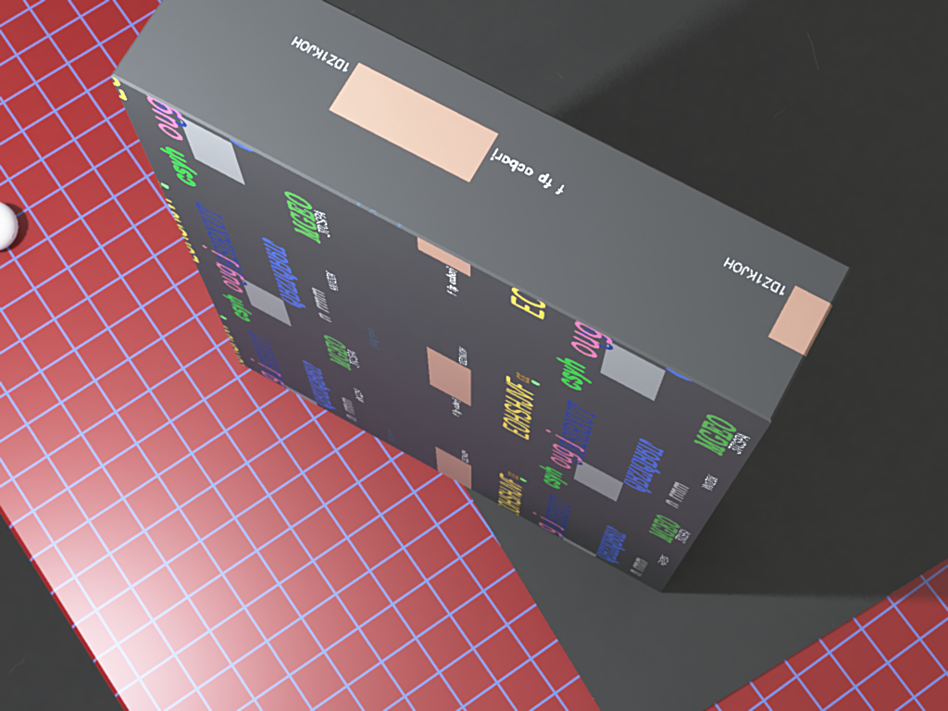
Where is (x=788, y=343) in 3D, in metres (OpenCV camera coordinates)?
(0.088, -0.004, 0.482)

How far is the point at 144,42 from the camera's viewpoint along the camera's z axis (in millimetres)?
509

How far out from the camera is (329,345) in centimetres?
66.7

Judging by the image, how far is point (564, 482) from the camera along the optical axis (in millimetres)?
667

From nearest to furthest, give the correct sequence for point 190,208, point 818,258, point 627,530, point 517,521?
point 818,258 < point 190,208 < point 627,530 < point 517,521

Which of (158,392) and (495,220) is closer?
(495,220)

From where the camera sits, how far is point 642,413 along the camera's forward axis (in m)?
0.532

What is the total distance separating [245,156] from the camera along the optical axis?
50.8 centimetres

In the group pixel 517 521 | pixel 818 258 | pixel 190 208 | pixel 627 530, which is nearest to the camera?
pixel 818 258

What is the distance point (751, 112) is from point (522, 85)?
11.0cm

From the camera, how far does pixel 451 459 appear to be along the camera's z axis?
2.417 feet

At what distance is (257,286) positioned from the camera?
0.642 meters

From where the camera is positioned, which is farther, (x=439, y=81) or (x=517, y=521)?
(x=517, y=521)

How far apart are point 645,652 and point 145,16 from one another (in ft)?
1.274

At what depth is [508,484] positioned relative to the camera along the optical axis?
722 millimetres

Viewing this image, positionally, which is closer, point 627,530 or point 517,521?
point 627,530

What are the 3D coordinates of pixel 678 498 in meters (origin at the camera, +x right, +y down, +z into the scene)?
(0.071, 0.050, 0.600)

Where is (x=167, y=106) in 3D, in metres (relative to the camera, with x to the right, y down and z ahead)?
(-0.090, -0.073, 0.504)

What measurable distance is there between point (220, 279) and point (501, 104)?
0.195m

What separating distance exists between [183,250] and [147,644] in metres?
0.184

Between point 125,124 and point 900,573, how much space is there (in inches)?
16.38

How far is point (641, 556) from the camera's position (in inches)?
28.09

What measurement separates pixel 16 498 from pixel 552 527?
0.240 m
